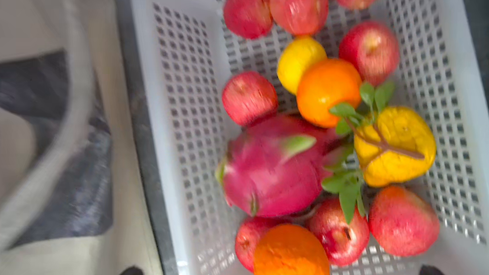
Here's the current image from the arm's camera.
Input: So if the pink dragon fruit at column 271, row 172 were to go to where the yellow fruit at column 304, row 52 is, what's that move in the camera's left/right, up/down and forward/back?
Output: 0.031 m to the right, then 0.102 m up, then 0.035 m forward
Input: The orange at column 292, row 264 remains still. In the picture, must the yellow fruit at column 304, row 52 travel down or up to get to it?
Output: down
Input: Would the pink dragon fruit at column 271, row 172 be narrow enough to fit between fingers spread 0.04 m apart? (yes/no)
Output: no
